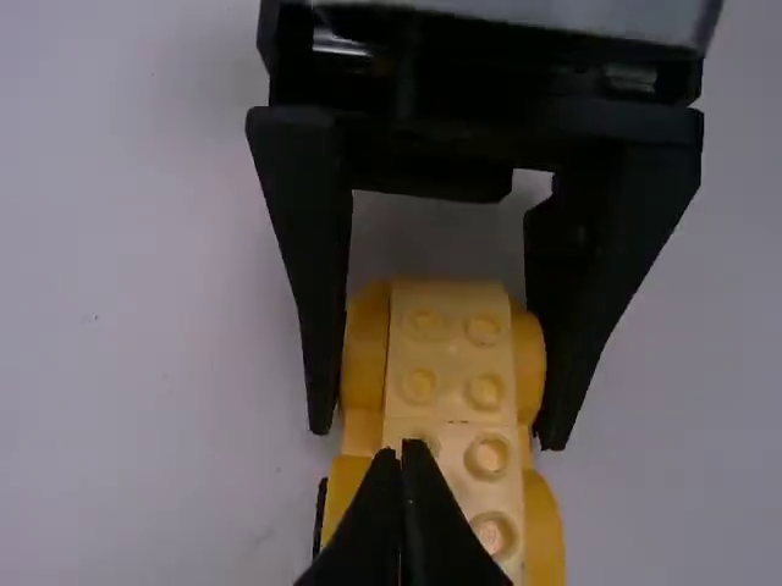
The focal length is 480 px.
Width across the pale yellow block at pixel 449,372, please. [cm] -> The pale yellow block at pixel 449,372 measures 2.9 cm across.
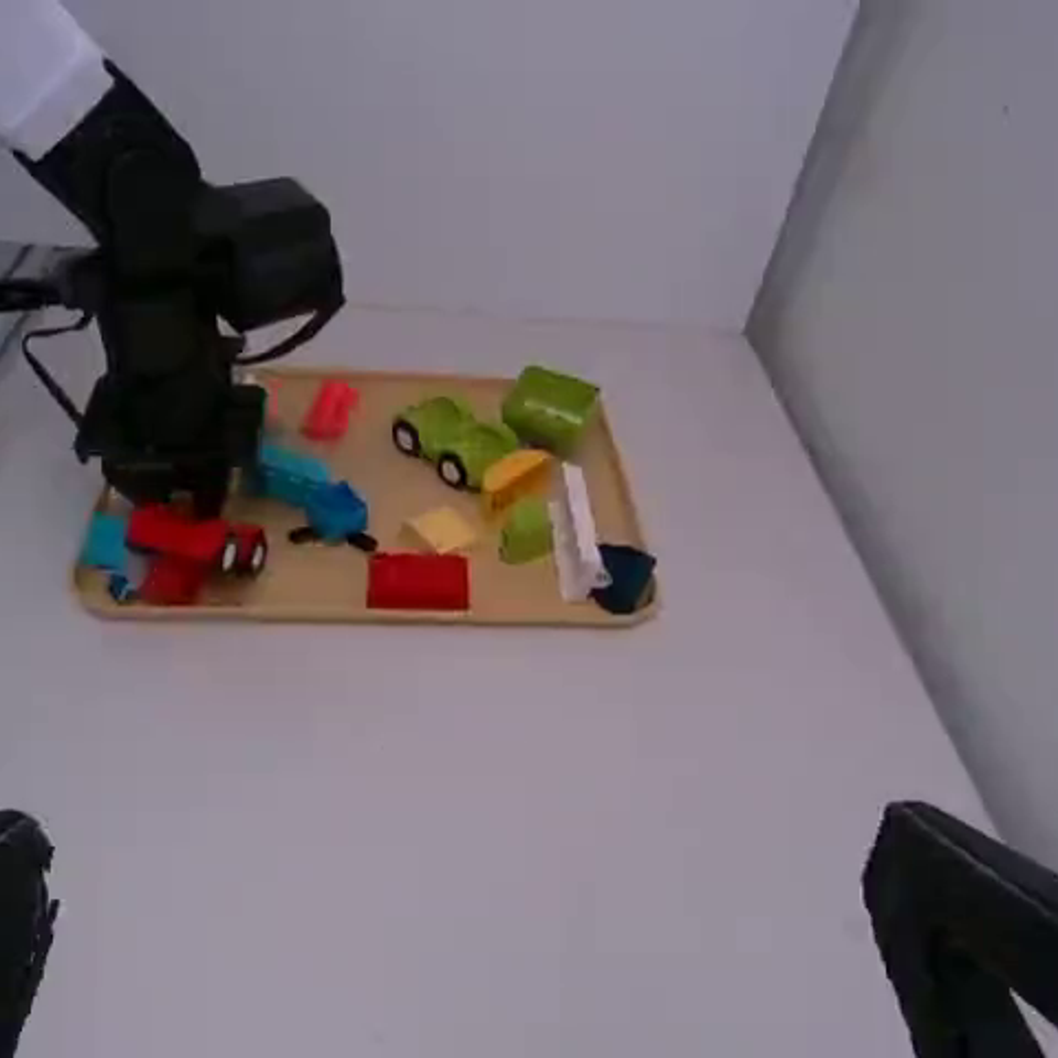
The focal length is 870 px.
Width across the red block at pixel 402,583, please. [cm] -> The red block at pixel 402,583 measures 3.6 cm across.
